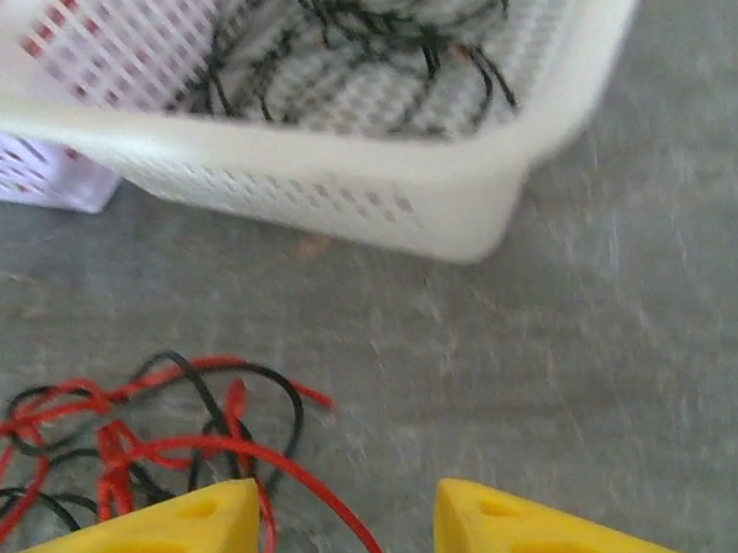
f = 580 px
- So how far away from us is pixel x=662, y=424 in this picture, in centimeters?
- 19.1 centimeters.
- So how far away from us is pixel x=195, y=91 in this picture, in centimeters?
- 32.6 centimeters.
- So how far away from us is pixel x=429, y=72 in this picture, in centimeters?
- 29.2 centimeters.
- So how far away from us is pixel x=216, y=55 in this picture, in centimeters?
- 33.1 centimeters.
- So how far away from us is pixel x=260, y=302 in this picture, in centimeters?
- 26.1 centimeters.
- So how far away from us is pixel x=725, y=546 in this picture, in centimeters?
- 17.0 centimeters.
